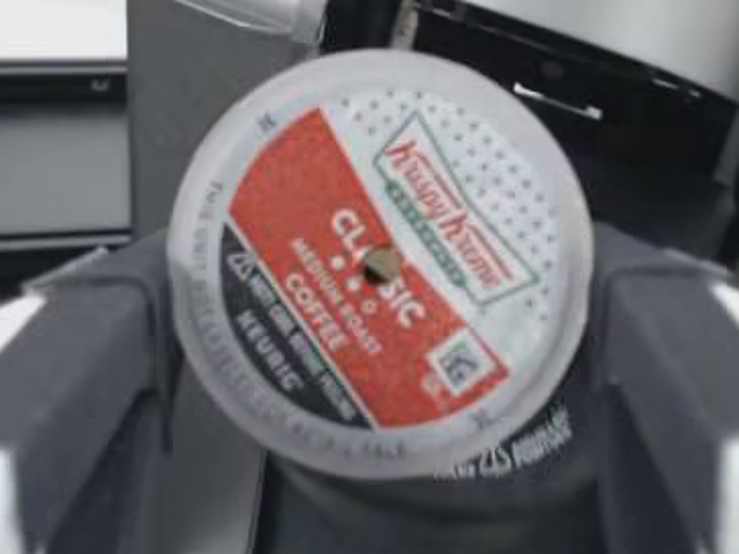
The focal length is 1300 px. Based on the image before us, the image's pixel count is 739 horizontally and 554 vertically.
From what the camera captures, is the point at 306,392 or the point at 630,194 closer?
the point at 306,392

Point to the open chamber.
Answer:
[573,100]

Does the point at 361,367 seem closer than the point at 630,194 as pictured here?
Yes

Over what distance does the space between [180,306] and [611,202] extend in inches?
6.72

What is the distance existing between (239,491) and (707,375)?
36.7cm

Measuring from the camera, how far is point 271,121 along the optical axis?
0.116 m

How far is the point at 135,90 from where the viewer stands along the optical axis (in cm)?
35.6

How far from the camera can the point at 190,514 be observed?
45.7cm

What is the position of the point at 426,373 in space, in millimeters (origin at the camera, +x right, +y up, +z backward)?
(5, -9, -116)

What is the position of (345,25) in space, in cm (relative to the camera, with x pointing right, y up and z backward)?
(-0.6, 6.0, -31.1)

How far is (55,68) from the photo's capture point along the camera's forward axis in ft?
2.447

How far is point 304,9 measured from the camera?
31.4cm

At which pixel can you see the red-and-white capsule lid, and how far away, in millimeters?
(381, 267), 116 millimeters

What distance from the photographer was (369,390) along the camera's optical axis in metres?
0.117

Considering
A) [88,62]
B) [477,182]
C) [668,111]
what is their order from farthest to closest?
[88,62]
[668,111]
[477,182]

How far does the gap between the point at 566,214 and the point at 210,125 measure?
0.804 feet

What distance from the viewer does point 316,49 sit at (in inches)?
12.35

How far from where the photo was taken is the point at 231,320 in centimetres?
11.8
